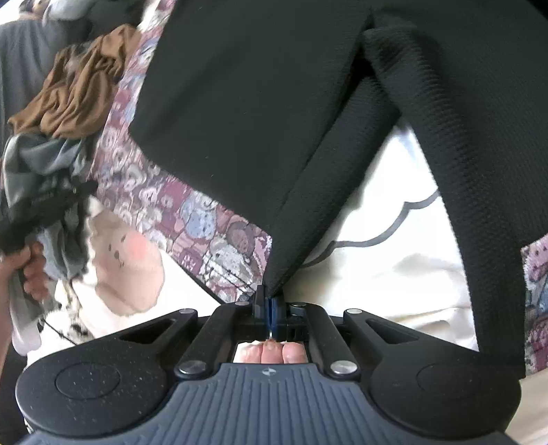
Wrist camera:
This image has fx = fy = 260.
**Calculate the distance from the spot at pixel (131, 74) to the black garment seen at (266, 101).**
0.260 metres

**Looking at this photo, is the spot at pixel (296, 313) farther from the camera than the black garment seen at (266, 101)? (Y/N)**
N

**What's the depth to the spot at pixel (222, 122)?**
0.190 metres

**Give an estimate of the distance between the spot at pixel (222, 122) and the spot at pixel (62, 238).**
0.384 metres

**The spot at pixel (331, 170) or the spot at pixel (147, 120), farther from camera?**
the spot at pixel (147, 120)

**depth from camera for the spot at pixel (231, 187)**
0.187 metres

